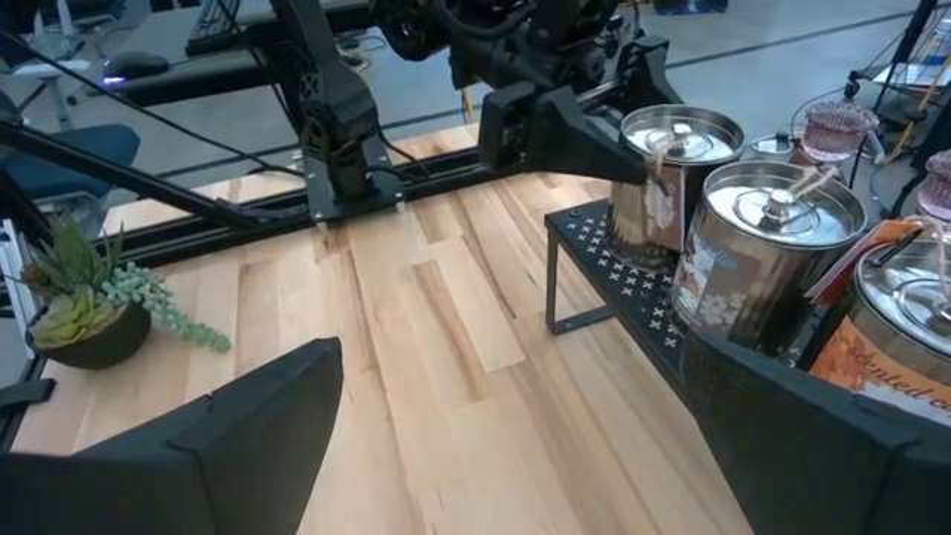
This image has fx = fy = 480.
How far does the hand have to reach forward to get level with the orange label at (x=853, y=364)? 8.0 cm
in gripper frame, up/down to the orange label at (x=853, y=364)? 5.3 cm down
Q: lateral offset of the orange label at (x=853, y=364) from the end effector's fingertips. 15.2 cm right
